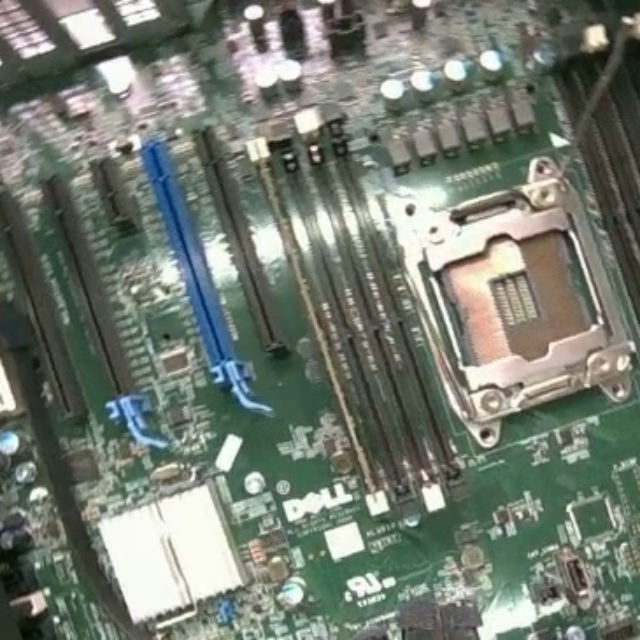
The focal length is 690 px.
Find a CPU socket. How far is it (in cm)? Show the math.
Position in the image: (507, 276)
Endpoints: (480, 199), (550, 401)
Span in the image = √((550 - 480)² + (401 - 199)²) = 214 px
Physical span ≈ 8.4 cm
Depth = focal length · physical span / span in the image = 690 · 8.4 / 214 = 27.1 cm
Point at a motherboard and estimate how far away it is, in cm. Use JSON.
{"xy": [367, 321], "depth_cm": 27.0}
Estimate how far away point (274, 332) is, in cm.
26.6
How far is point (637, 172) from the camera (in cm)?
27.9
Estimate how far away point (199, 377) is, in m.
0.27
